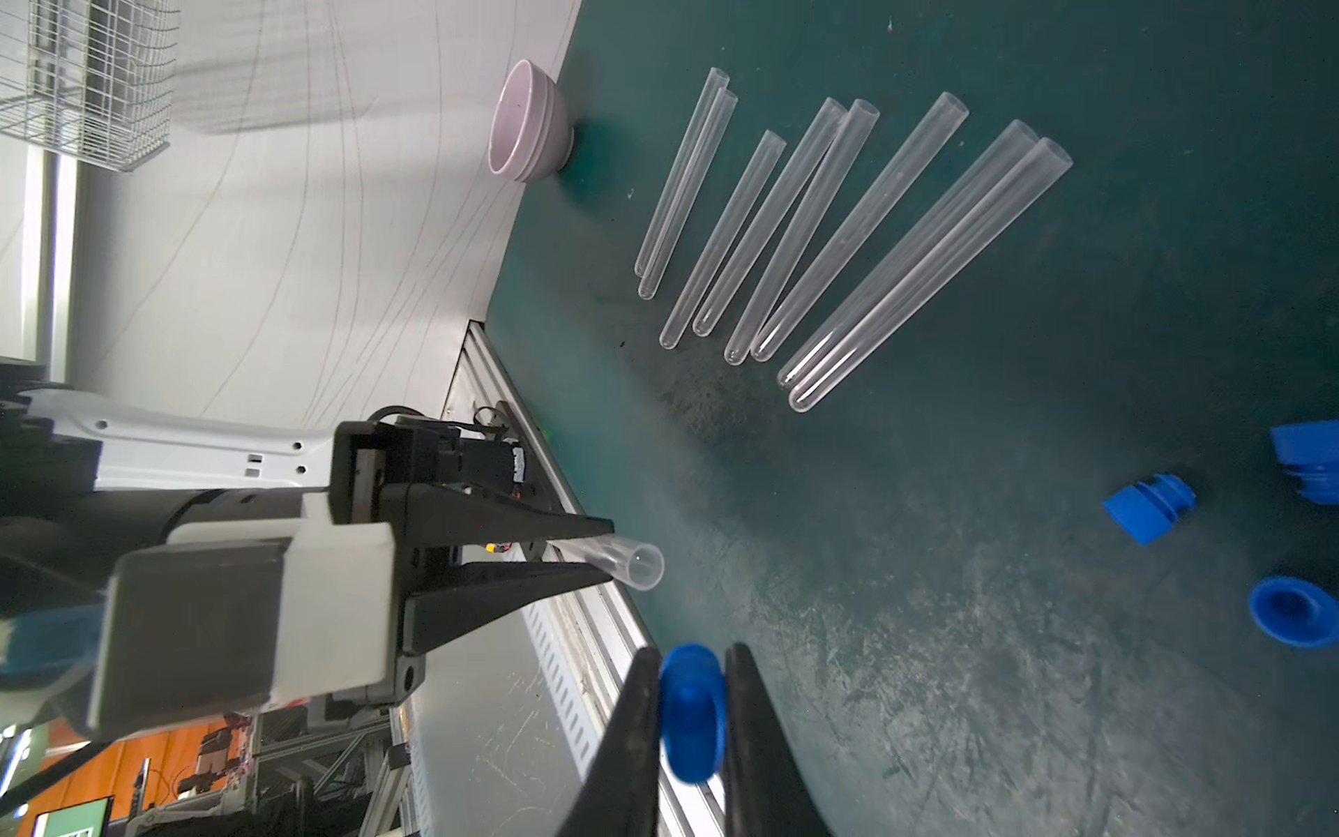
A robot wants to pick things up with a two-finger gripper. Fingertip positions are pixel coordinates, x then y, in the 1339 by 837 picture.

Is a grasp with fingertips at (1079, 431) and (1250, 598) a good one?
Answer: Yes

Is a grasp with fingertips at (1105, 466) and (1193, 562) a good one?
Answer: Yes

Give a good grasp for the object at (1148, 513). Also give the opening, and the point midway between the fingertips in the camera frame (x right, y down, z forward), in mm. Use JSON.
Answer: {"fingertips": [[1103, 458], [1213, 558]], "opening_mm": 38, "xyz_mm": [158, 30, 158]}

